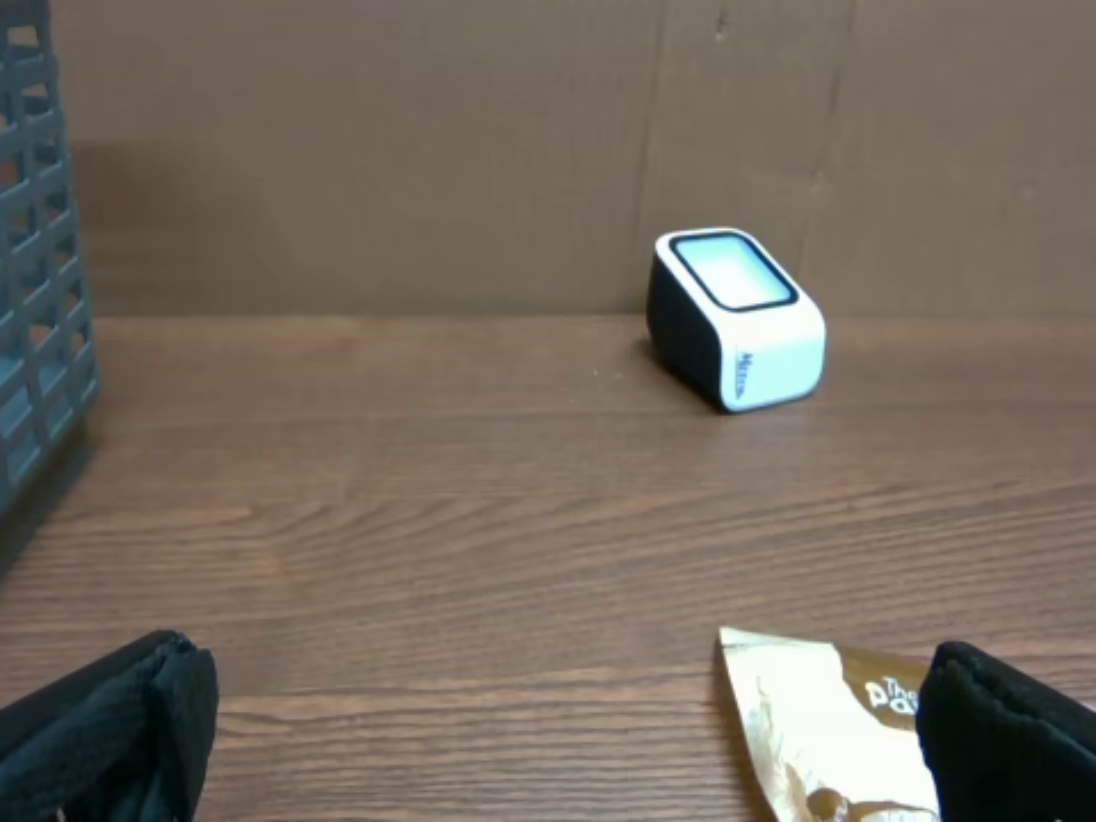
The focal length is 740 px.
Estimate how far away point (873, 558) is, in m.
0.373
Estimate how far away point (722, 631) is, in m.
0.318
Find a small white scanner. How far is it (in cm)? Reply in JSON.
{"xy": [734, 320], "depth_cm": 47.6}
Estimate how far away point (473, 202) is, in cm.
58.1
